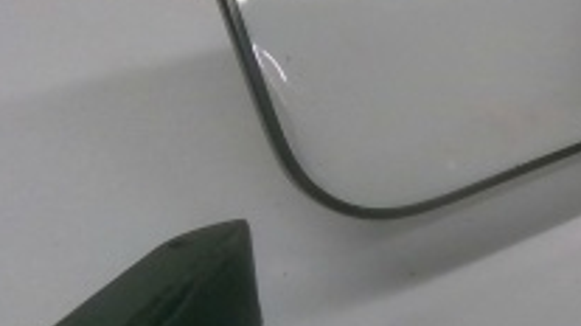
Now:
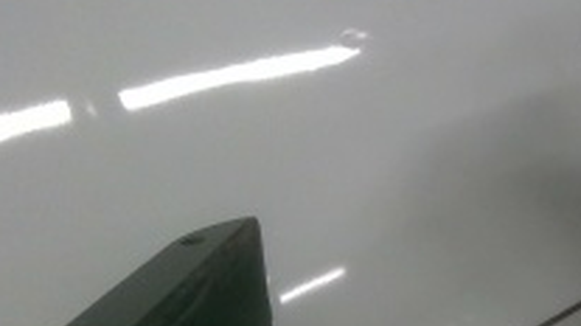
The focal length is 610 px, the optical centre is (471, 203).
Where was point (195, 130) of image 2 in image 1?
out of view
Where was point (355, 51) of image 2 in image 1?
out of view
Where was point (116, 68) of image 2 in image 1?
out of view
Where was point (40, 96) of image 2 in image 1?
out of view
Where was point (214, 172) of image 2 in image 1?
out of view
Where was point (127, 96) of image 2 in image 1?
out of view
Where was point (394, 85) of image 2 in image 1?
out of view
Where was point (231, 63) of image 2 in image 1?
out of view
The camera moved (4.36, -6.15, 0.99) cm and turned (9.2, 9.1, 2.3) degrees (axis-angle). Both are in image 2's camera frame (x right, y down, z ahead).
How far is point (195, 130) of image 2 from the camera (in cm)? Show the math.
Same point in image 1: out of view, so can't triangulate
Depth by eye ~ 17.9 cm
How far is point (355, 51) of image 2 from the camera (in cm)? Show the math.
Same point in image 1: out of view, so can't triangulate
Depth by eye ~ 21.2 cm
